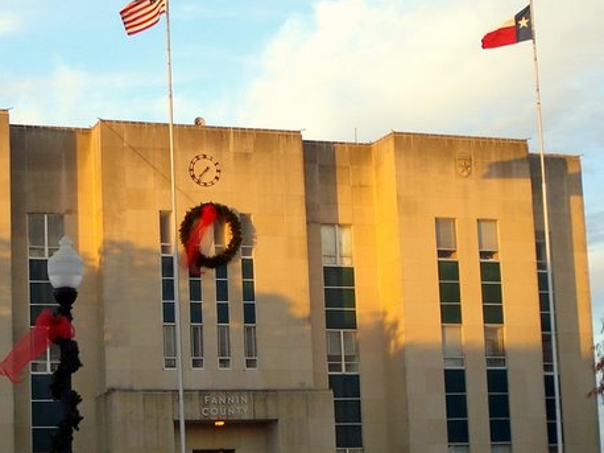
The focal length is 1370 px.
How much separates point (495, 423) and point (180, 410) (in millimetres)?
13834

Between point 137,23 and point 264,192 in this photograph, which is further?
point 264,192

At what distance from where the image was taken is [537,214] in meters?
57.3

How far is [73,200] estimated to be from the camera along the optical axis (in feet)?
163

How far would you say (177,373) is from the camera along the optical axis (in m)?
46.9

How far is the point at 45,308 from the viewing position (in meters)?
48.2

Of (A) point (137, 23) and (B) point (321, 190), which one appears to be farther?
(B) point (321, 190)

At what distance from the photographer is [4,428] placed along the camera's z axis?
152ft

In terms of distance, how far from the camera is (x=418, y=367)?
2031 inches

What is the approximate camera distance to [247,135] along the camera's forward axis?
5129cm

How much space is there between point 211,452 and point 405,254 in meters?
10.6

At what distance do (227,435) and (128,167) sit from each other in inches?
407

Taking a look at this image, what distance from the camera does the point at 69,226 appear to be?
4954cm

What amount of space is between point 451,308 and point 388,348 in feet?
9.43

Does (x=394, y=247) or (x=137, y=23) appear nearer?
(x=137, y=23)

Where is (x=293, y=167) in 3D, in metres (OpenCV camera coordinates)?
(-0.34, -2.22, 51.67)

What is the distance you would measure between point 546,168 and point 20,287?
22.7 m

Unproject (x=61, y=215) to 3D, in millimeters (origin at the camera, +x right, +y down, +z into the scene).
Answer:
(-8798, -401, 49571)

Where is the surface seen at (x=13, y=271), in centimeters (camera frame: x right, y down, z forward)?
(-1034, 159, 4845)

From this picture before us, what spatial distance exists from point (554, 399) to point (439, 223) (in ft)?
27.6

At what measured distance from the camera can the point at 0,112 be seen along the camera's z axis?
4819 cm
